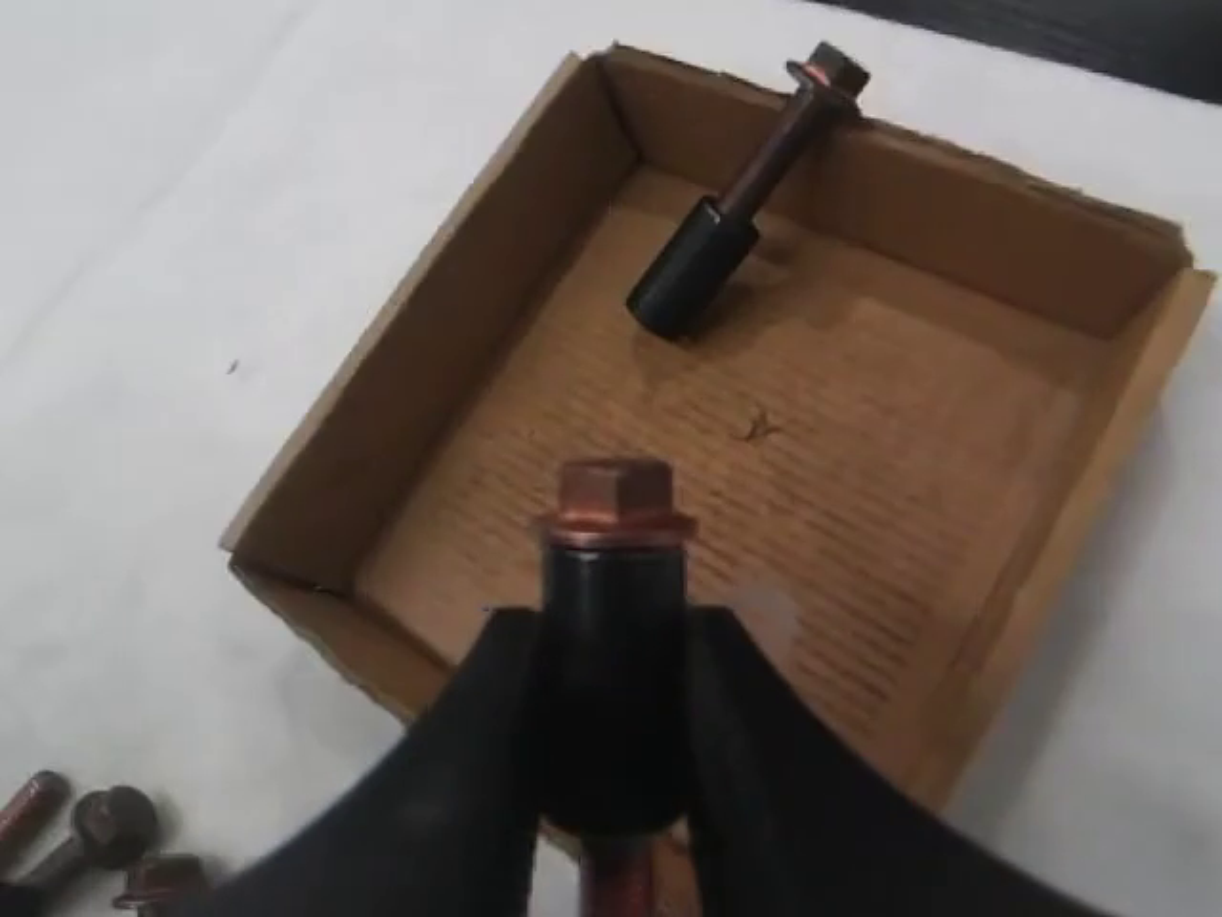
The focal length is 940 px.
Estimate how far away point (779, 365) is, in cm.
23.8
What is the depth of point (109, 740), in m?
0.25
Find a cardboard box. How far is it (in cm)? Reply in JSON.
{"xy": [438, 323], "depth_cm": 23.9}
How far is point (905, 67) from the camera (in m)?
0.27
